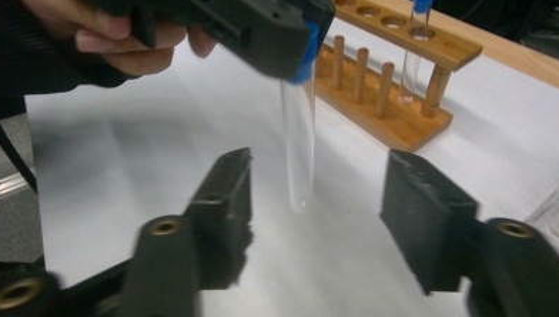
### How far is the spot at pixel (220, 14) from where the picture was taken, in centimeters? Format: JSON
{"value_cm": 10.8}

### Who's farther from the camera here, the spot at pixel (435, 283) or the spot at pixel (124, 60)? Format: JSON
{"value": "spot at pixel (124, 60)"}

### need distance the spot at pixel (340, 57) to the spot at pixel (422, 183)
Give it in centimeters. Format: JSON
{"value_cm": 24.3}

### what depth is the spot at pixel (422, 183) at
Give it in centimeters. Format: JSON
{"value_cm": 8.0}

### What's the depth of the spot at pixel (340, 57) in this frame, in centimeters? Format: JSON
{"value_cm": 29.9}

### How far is the spot at pixel (267, 237) from me, looking through this camera, in centimeters? Format: JSON
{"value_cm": 23.7}

### How far would I have to move to get from the spot at pixel (435, 283) to the spot at pixel (267, 237) in a straight line, in centimeters? Format: JSON
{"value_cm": 17.1}

